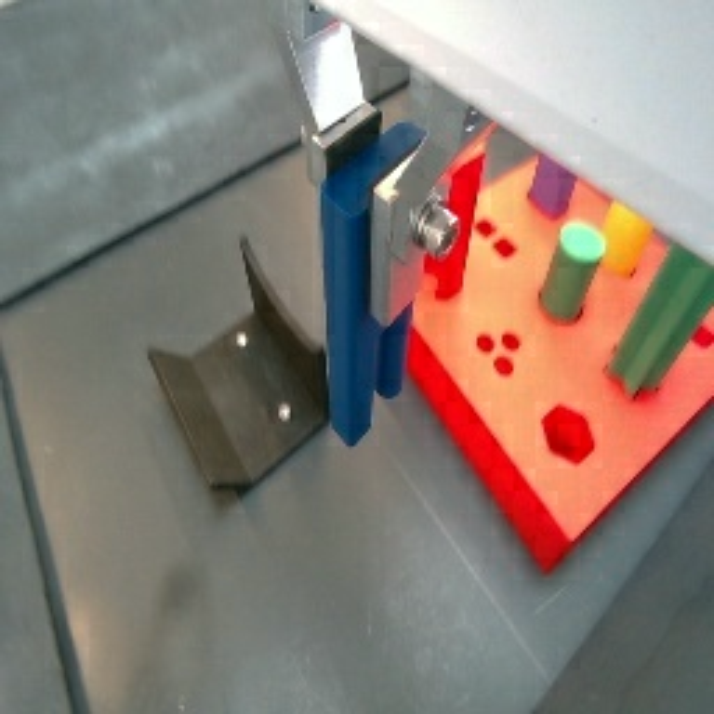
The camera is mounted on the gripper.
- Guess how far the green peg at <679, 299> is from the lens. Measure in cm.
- 26.2 cm
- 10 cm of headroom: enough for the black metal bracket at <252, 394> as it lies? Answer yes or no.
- Yes
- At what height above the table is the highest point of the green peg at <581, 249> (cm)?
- 10.0 cm
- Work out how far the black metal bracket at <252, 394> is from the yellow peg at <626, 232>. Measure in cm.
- 32.5 cm
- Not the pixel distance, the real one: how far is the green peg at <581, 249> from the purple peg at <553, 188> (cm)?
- 9.8 cm
